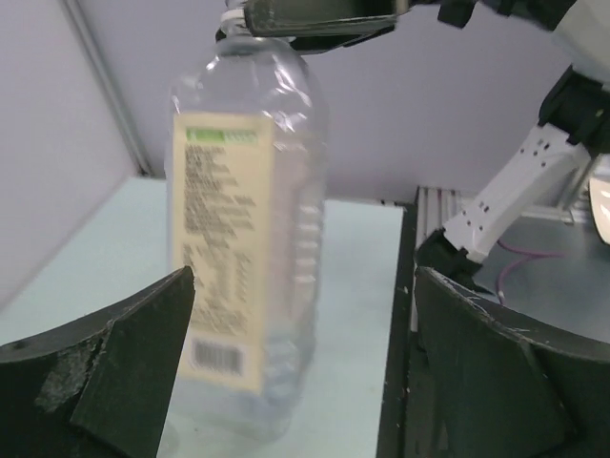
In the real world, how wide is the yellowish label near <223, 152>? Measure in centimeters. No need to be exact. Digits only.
5

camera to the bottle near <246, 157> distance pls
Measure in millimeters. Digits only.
176

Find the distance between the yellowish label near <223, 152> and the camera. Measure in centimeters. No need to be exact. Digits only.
18

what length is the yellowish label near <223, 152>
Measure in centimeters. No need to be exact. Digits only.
14

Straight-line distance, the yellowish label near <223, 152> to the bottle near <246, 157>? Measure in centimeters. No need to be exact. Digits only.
1

